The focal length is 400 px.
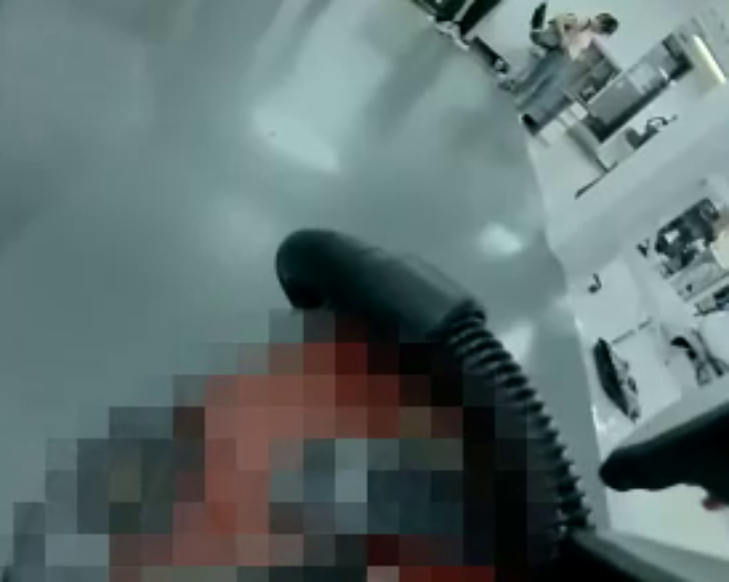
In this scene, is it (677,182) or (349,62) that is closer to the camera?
(677,182)

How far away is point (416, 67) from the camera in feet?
7.34

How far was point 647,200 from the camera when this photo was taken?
1.33m

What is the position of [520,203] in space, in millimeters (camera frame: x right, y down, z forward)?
(739, -443, 1844)

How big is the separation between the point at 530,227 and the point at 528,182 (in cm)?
55.0

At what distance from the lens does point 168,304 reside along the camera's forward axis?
64.9cm

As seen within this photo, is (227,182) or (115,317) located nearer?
(115,317)

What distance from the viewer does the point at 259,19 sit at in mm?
1467

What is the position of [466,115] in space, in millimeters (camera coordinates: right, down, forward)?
(560, -1036, 2219)

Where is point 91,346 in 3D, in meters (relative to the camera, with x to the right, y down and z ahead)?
(-0.394, 0.071, 0.546)

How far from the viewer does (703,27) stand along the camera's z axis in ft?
11.90

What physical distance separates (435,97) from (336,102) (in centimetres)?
92.7

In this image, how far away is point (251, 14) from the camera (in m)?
1.46

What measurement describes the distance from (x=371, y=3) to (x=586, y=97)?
3.14 m

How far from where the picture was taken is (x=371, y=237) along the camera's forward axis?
1034mm

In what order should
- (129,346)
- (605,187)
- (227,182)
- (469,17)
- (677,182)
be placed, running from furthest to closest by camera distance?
(469,17) → (605,187) → (677,182) → (227,182) → (129,346)

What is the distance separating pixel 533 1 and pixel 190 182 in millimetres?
4589

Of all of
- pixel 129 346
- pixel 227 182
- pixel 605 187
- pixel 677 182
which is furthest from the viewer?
pixel 605 187

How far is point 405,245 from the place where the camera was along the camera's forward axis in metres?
1.10

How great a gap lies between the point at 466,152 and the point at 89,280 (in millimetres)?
1652

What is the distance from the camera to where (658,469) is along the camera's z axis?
13.3 centimetres

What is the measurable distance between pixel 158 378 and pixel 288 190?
554mm
